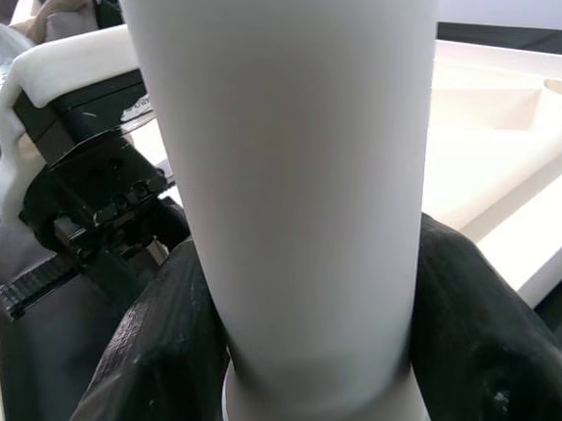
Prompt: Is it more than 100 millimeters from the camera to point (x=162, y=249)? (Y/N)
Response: Y

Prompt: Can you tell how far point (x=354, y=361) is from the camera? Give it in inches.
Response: approx. 2.4 inches

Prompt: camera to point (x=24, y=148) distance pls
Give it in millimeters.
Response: approx. 128 millimeters

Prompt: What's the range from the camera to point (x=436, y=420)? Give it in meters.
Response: approx. 0.063 meters

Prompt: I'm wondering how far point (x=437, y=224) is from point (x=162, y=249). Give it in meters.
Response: approx. 0.127 meters

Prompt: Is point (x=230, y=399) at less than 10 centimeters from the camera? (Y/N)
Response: Y

